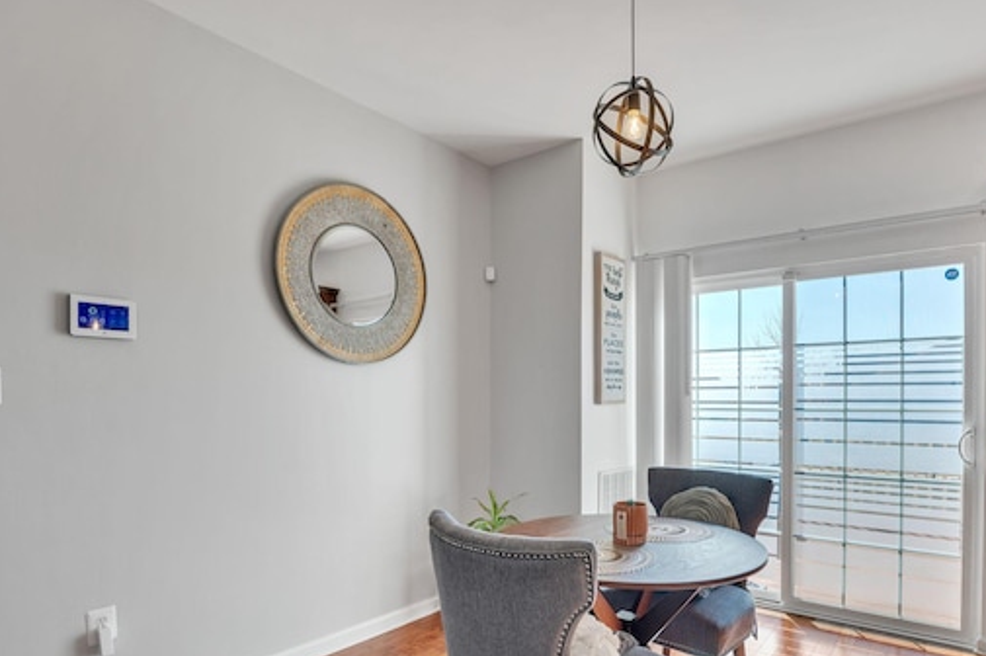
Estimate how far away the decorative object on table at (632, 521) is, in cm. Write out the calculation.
Endpoints: (630, 500), (630, 548)
Real span ≈ 16.1 cm
Apparent span = 548 - 500 = 48 px
Focal length ≈ 600 px
Depth = focal length * real span / apparent span = 600 * 16.1 / 48 = 201.2 cm
